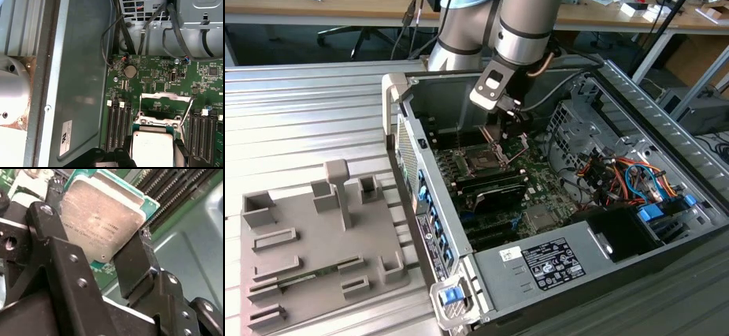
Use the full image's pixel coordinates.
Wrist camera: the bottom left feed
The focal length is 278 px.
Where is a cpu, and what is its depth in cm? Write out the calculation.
Position in the image: (105, 216)
Edges: (64, 194), (131, 237)
Size in the image = sqrt((131 - 64)^2 + (237 - 194)^2) = 80 px
True size ≈ 4.4 cm
Depth = focal length * true size / size in the image = 278 * 4.4 / 80 = 15.3 cm
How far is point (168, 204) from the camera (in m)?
0.208
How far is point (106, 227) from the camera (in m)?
0.149
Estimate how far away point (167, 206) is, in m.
0.209
